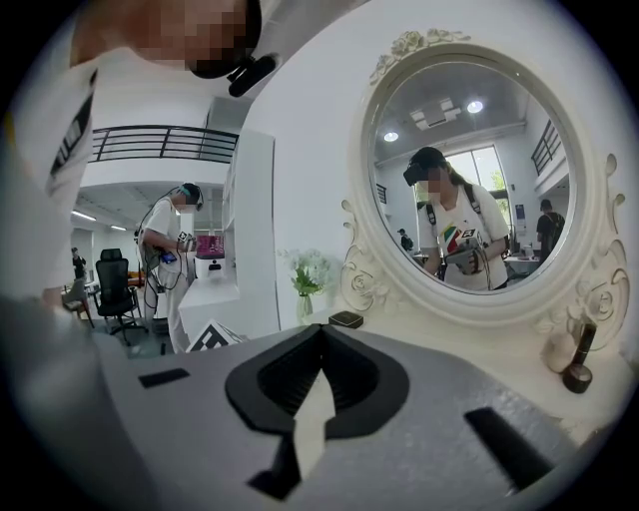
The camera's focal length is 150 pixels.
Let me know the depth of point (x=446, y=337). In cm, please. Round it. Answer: 22
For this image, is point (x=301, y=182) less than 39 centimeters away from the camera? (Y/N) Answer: N.
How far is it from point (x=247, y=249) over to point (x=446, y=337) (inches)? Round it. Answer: 38
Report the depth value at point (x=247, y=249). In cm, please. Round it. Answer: 85
